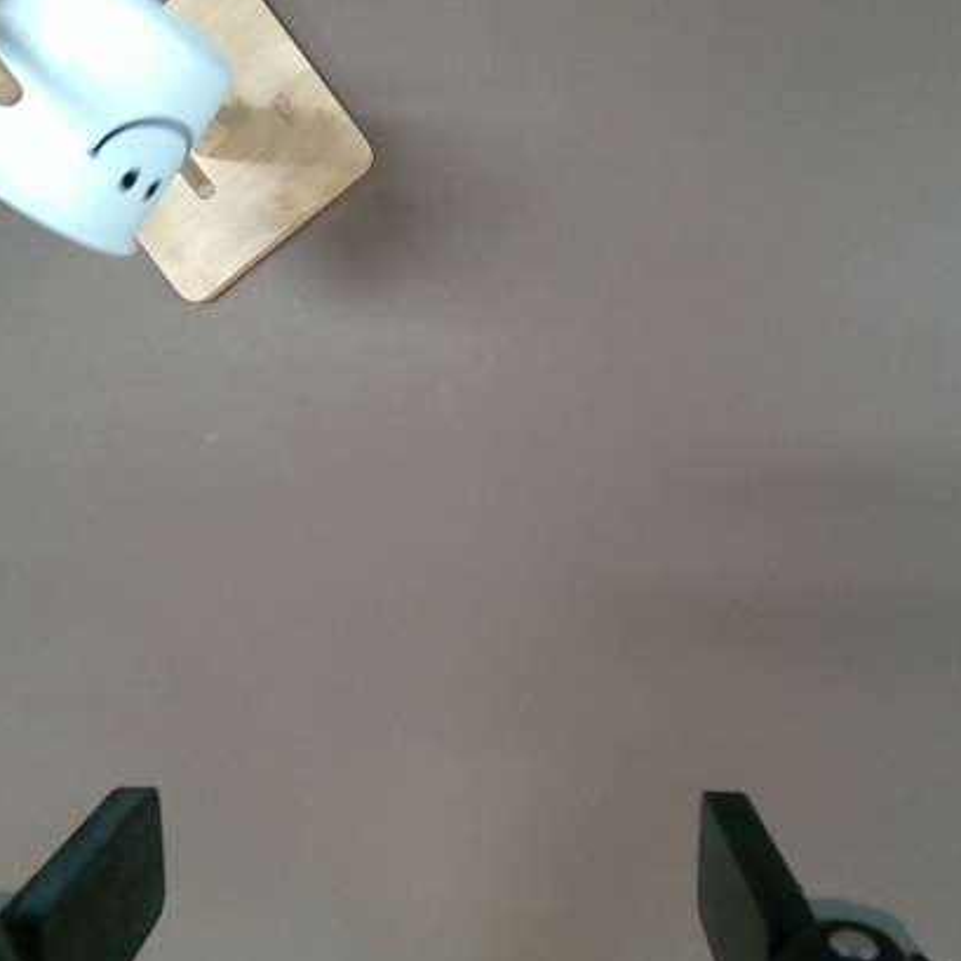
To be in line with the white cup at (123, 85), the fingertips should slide 12.1 centimetres left.
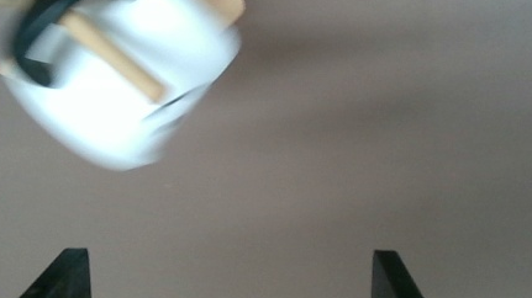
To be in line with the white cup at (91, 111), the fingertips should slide 7.6 centimetres left.
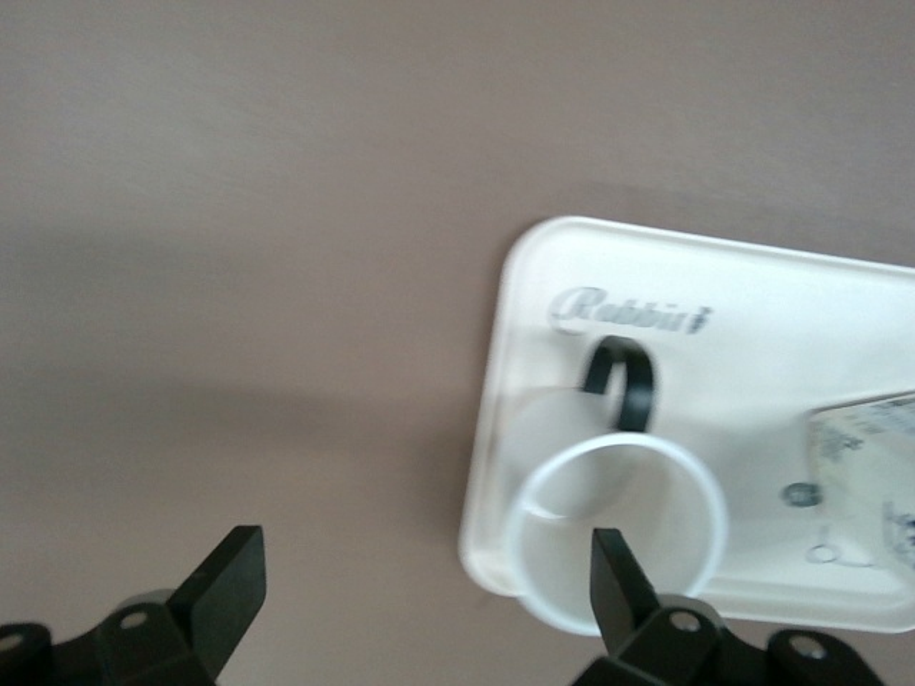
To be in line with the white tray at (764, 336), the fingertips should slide 17.8 centimetres right.
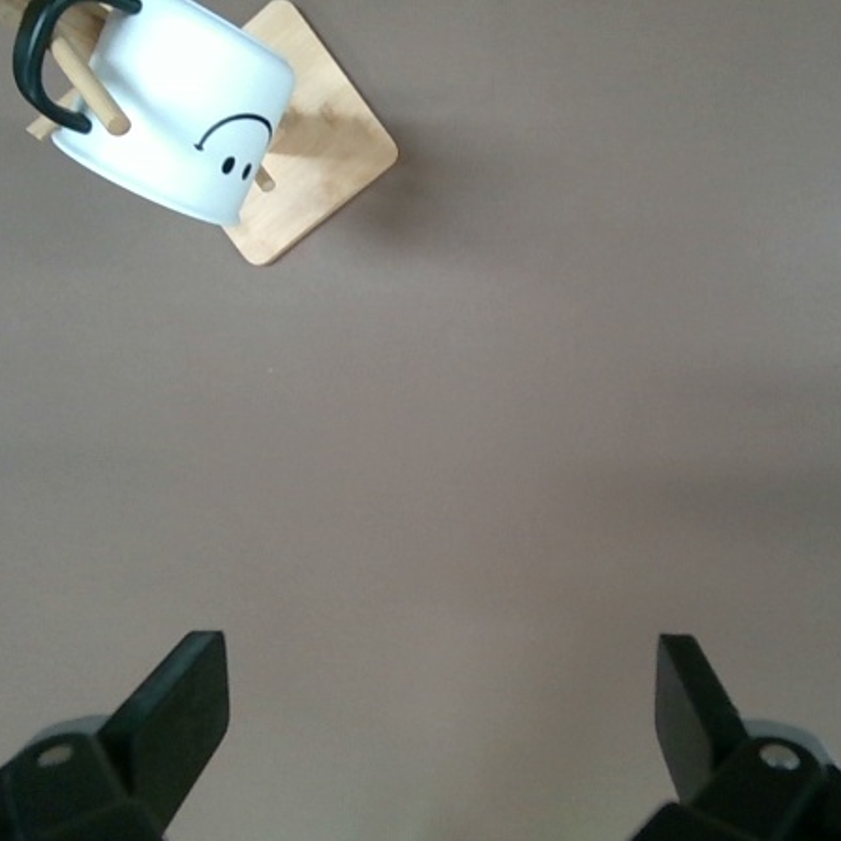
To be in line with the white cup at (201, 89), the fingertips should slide 12.2 centimetres left.
